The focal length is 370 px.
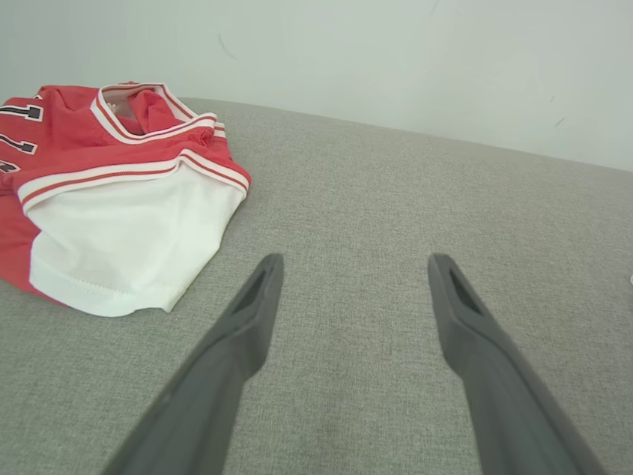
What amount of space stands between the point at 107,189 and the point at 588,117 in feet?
2.264

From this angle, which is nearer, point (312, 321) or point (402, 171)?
point (312, 321)

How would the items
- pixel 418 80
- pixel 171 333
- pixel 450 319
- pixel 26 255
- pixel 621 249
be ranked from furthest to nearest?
pixel 418 80, pixel 621 249, pixel 26 255, pixel 171 333, pixel 450 319

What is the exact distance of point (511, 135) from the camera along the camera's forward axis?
23.79 inches

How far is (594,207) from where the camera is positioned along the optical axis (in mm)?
346

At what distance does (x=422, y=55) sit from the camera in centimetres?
54.2

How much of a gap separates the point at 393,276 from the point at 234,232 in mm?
120

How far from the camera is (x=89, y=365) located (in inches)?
8.25

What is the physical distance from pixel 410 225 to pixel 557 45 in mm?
449

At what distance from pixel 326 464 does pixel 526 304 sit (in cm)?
16.9

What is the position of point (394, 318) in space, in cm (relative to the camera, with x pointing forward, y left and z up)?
(23.4, -5.0, -5.2)

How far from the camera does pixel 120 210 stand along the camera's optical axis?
0.253m

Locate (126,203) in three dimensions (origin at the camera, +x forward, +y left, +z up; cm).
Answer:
(25.5, 12.7, 2.3)

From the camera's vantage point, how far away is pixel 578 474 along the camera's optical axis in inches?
1.95

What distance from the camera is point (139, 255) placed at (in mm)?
244

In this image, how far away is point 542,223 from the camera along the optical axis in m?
0.313

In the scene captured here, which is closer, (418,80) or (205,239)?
(205,239)

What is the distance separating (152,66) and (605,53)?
2.354 ft

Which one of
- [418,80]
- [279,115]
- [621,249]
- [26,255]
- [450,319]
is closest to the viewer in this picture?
[450,319]

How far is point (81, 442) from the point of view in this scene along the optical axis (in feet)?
0.615

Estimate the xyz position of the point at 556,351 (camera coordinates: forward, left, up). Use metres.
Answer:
(0.225, -0.155, -0.075)

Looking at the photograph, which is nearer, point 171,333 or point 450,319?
point 450,319

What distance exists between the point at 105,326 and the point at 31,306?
52 mm
